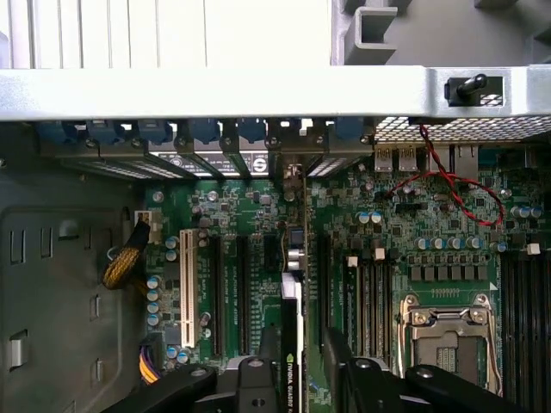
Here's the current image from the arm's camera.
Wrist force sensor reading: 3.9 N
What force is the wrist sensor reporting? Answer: 3.9 N
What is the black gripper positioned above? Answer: A computer motherboard
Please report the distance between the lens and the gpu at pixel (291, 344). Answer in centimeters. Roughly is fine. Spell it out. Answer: Eighteen centimetres
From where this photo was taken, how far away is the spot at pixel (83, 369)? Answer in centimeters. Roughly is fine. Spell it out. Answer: Nineteen centimetres
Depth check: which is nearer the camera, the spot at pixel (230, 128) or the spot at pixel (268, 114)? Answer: The spot at pixel (268, 114)
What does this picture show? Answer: It shows the inside of an open computer case from above, with a green motherboard, expansion slots, cables and a black gripper reaching in at the bottom.
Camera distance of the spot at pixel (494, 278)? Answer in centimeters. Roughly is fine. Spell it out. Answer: Twenty-six centimetres
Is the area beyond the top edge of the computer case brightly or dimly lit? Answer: Brightly lit
